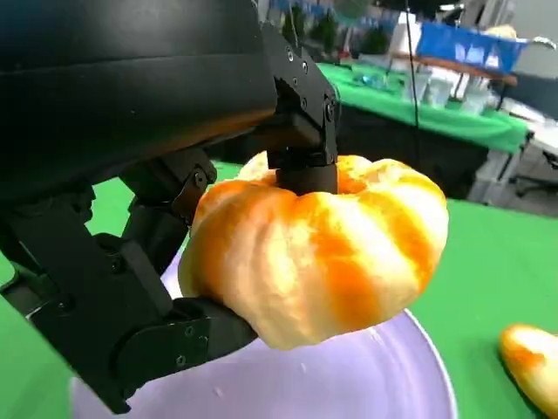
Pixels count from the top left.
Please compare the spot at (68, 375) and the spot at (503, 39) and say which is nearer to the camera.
spot at (68, 375)
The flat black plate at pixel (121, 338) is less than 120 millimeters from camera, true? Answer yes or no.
Not in view.
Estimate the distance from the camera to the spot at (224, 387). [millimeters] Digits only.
182
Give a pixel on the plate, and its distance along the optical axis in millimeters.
(350, 388), 194 millimeters
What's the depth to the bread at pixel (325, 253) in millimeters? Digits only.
102
